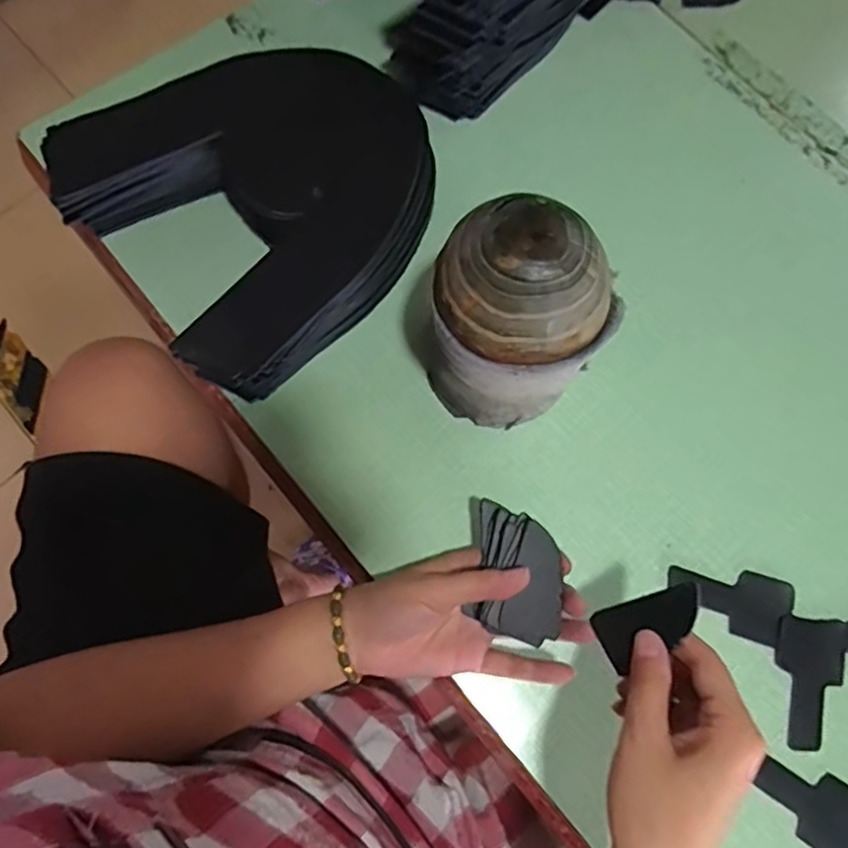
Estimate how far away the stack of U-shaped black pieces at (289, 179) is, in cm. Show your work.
Edges: (51, 127), (273, 393)
Real size ≈ 25.4 cm
Size in pixels = sqrt((273 - 51)^2 + (393 - 127)^2) = 346 px
Focal length ≈ 640 px
Distance = focal length * real size / size in pixels = 640 * 25.4 / 346 = 47.0 cm
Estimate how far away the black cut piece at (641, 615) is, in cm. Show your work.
Edges: (601, 646), (697, 592)
Real size ≈ 6.2 cm
Size in pixels = sqrt((697 - 601)^2 + (646 - 592)^2) = 110 px
Distance = focal length * real size / size in pixels = 640 * 6.2 / 110 = 36.1 cm
